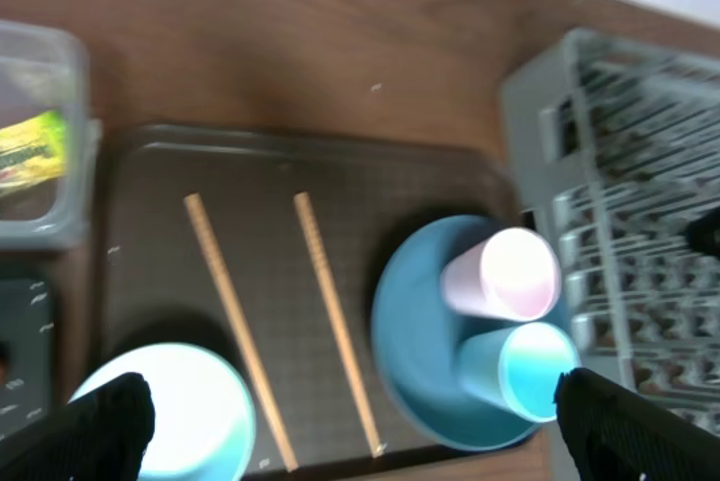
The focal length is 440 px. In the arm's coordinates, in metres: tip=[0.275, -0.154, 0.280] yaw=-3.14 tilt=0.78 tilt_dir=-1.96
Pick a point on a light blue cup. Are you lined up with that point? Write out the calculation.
Light blue cup: at (201, 446)
Going straight down, the gripper lands at: (224, 360)
Offset right in the image ≈ -0.014 m
Offset up in the image ≈ -0.062 m
Image right, in the arm's axes = (cos(yaw), sin(yaw)) = (cos(-3.14), sin(-3.14)) = (-1.000, -0.002)
Image up, in the arm's axes = (-sin(yaw), cos(yaw)) = (0.002, -1.000)
Move = offset right × image right + offset up × image up = -0.014 × (-1.000, -0.002) + (-0.062) × (0.002, -1.000) = (0.014, 0.062) m
Target = tip + move = (0.275, -0.154) + (0.014, 0.062) = (0.289, -0.092) m
Distance to move = √(0.014² + 0.062²) = 0.064 m
Lined up (within 0.02 m)? 0.064 ≥ 0.02, so no
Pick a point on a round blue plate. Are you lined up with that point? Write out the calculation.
Round blue plate: at (421, 332)
Going straight down, the gripper lands at: (224, 360)
Offset right in the image ≈ 0.176 m
Offset up in the image ≈ 0.026 m
Image right, in the arm's axes = (cos(yaw), sin(yaw)) = (cos(-3.14), sin(-3.14)) = (-1.000, -0.002)
Image up, in the arm's axes = (-sin(yaw), cos(yaw)) = (0.002, -1.000)
Move = offset right × image right + offset up × image up = 0.176 × (-1.000, -0.002) + 0.026 × (0.002, -1.000) = (-0.176, -0.026) m
Target = tip + move = (0.275, -0.154) + (-0.176, -0.026) = (0.099, -0.180) m
Distance to move = √((-0.176)² + (-0.026)²) = 0.178 m
Lined up (within 0.02 m)? 0.178 ≥ 0.02, so no
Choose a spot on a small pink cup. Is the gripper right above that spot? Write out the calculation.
Small pink cup: at (502, 278)
Going straight down, the gripper lands at: (224, 360)
Offset right in the image ≈ 0.221 m
Offset up in the image ≈ 0.071 m
Image right, in the arm's axes = (cos(yaw), sin(yaw)) = (cos(-3.14), sin(-3.14)) = (-1.000, -0.002)
Image up, in the arm's axes = (-sin(yaw), cos(yaw)) = (0.002, -1.000)
Move = offset right × image right + offset up × image up = 0.221 × (-1.000, -0.002) + 0.071 × (0.002, -1.000) = (-0.221, -0.071) m
Target = tip + move = (0.275, -0.154) + (-0.221, -0.071) = (0.054, -0.225) m
Distance to move = √((-0.221)² + (-0.071)²) = 0.232 m
Lined up (within 0.02 m)? 0.232 ≥ 0.02, so no
